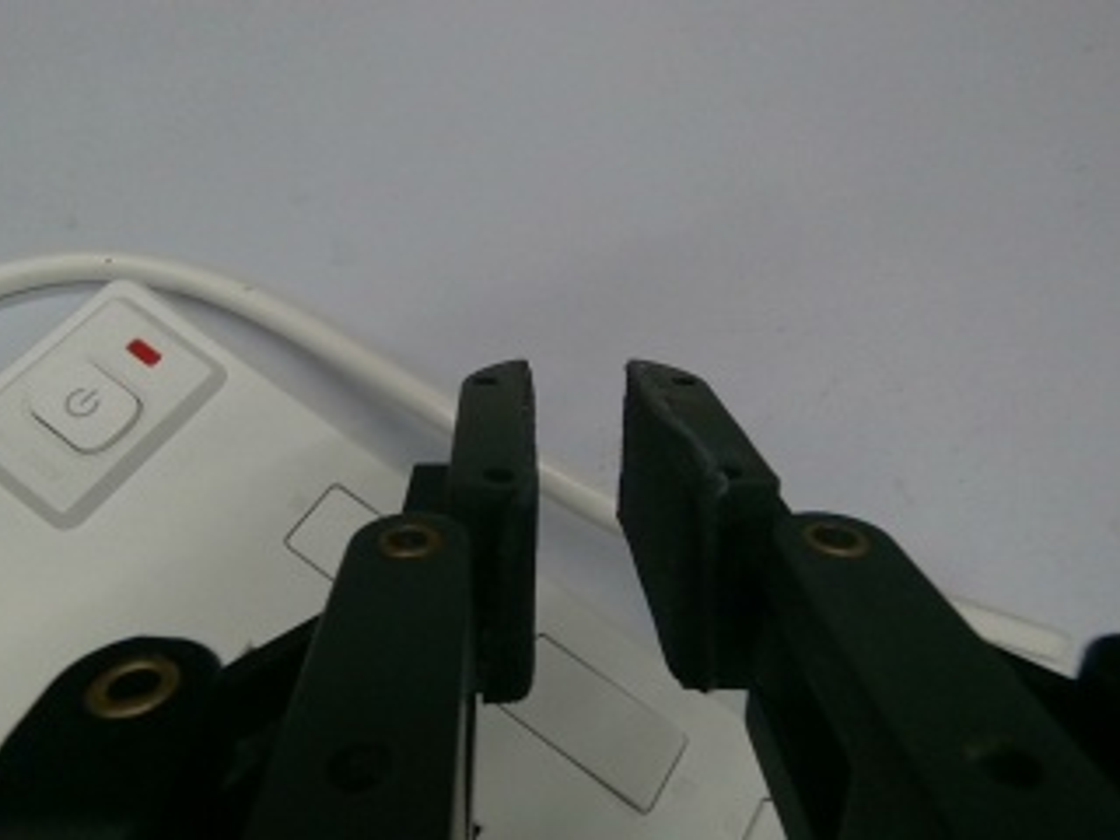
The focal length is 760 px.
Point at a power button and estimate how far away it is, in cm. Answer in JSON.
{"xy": [85, 407], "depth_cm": 13.2}
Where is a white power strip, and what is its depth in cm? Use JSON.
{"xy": [131, 498], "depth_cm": 12.8}
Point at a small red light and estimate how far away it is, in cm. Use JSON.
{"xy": [141, 348], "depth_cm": 13.8}
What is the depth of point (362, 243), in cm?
18.4
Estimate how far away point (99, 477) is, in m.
0.128
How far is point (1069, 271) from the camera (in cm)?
20.6
